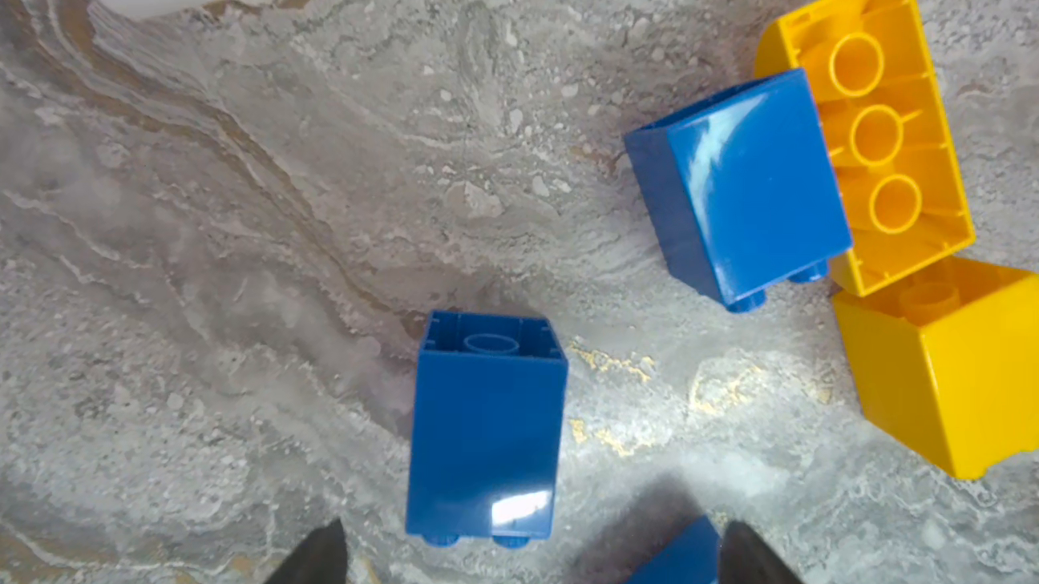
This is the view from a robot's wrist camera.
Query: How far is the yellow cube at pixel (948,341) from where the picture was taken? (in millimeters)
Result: Around 124 mm.
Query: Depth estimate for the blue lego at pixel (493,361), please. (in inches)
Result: Around 4.5 in.
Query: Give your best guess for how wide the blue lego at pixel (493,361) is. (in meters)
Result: Approximately 0.032 m.
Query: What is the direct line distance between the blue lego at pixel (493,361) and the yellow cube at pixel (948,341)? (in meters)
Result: approx 0.104 m
